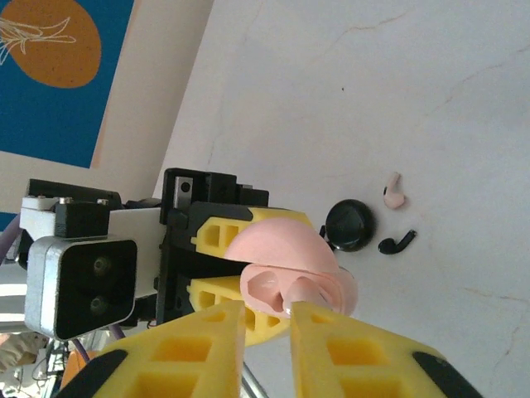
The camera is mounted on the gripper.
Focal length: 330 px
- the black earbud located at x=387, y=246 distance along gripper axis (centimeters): 15.7
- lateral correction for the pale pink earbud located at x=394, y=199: right
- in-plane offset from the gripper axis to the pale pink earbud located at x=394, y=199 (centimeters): 10.8 to the right, 5.2 down
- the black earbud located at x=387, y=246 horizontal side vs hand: right
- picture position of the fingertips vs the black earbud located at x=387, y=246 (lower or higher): lower
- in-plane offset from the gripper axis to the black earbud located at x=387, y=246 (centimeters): 10.1 to the right, 8.5 down
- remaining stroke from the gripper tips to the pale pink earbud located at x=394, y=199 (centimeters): 17.9
